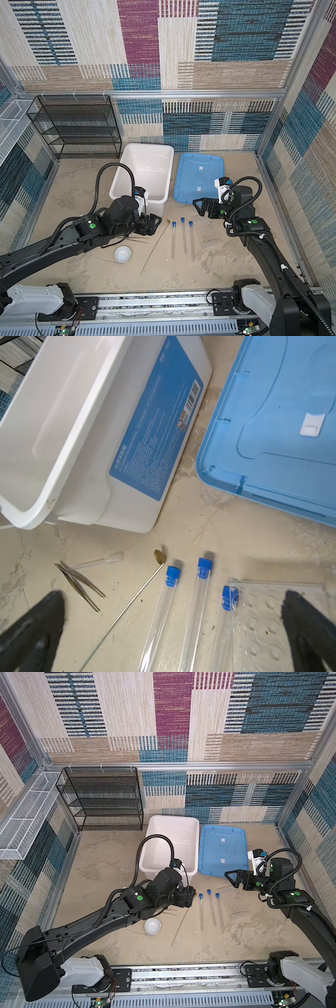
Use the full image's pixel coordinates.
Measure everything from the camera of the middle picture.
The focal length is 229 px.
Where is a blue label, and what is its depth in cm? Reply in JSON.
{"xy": [157, 418], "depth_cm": 28.5}
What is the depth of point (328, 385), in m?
0.258
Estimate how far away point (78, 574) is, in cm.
38.4
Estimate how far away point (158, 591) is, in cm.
29.3
